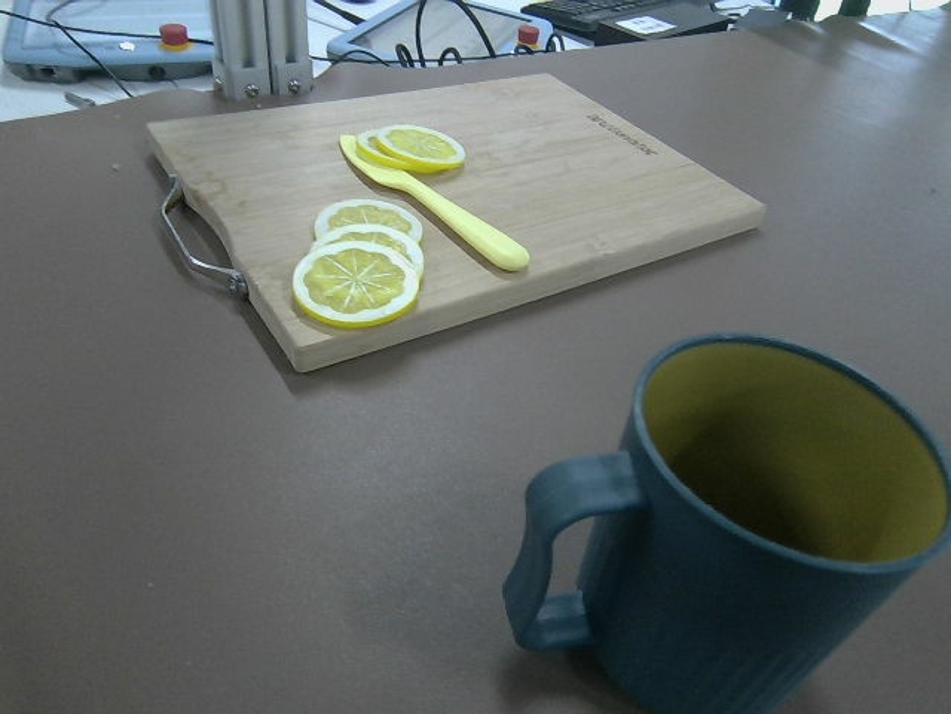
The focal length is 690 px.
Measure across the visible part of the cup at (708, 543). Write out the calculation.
Physical span ≈ 11.7 cm
Endpoints: (596, 655), (871, 381)
Span in pixels = sqrt((871 - 596)^2 + (655 - 381)^2) = 388 px
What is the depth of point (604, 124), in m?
0.522
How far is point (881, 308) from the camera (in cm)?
40.7
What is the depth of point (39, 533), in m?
0.238
